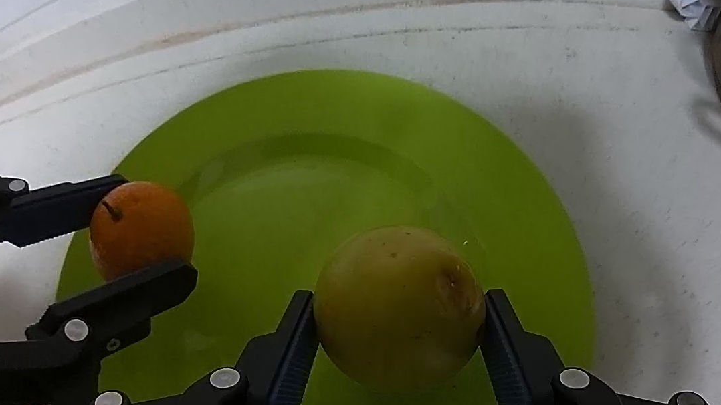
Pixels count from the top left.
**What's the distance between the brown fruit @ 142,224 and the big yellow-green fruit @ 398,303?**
8.4 cm

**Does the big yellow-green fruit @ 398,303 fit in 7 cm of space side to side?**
Yes

